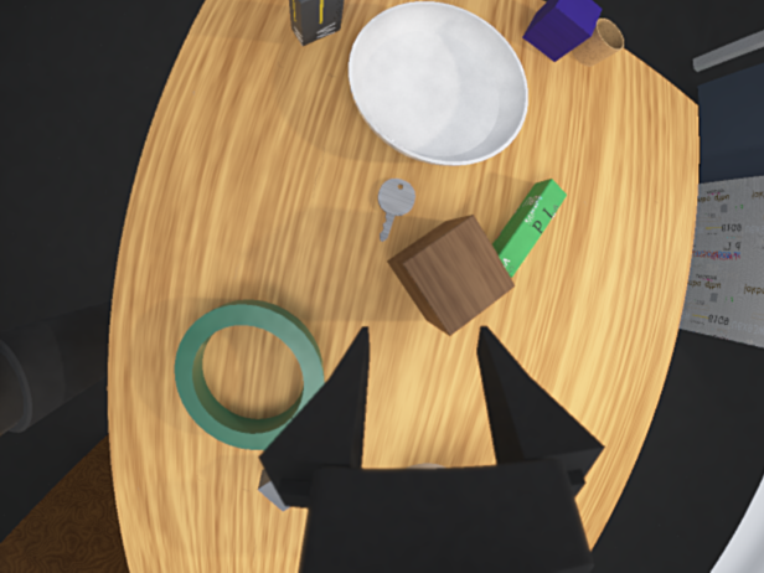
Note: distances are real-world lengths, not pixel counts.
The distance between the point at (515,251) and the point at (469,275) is 0.055 m.
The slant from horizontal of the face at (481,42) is 63°.
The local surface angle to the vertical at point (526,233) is 90°.
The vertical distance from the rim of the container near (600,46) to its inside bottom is 0.038 m.
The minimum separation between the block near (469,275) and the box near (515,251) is 0.007 m.
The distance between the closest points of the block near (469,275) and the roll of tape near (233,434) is 0.072 m.
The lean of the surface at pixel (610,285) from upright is 90°.
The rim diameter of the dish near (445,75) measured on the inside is 0.128 m.
